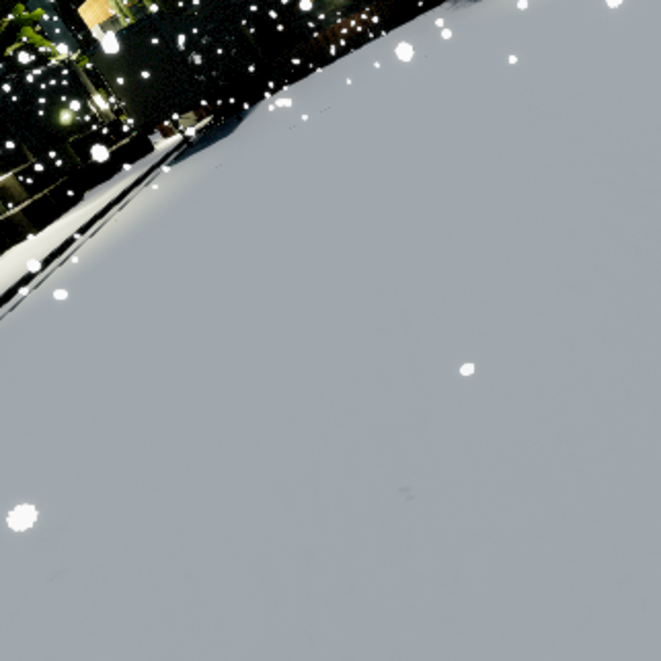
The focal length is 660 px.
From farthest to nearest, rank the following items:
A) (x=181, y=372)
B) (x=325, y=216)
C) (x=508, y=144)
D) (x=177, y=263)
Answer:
(x=177, y=263) → (x=325, y=216) → (x=508, y=144) → (x=181, y=372)

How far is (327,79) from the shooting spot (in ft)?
74.5

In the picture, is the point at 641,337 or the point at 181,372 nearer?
the point at 641,337

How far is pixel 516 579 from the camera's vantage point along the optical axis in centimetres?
239

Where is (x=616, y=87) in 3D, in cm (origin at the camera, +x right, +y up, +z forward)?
(297, 254, 635)

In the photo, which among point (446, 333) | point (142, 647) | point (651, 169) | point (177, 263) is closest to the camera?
point (142, 647)

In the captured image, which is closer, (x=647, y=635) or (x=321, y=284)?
(x=647, y=635)

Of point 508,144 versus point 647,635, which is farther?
point 508,144

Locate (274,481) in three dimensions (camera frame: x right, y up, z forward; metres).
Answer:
(-0.29, -0.83, 3.79)

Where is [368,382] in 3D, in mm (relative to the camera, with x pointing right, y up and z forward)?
(254, -316, 4120)

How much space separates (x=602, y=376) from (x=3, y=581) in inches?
152

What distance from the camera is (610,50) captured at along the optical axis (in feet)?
25.1

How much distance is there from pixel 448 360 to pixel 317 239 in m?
3.74

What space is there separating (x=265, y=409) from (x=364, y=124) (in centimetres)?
848

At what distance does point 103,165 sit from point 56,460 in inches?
976

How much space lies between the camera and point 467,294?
438 cm

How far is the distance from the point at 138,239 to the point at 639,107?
33.3 feet

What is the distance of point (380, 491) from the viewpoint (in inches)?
126

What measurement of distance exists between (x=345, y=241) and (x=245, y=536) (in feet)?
12.5

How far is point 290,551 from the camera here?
3229 millimetres

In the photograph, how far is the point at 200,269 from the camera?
28.9 ft

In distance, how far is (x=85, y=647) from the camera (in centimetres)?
349

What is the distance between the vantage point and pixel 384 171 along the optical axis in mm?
8250
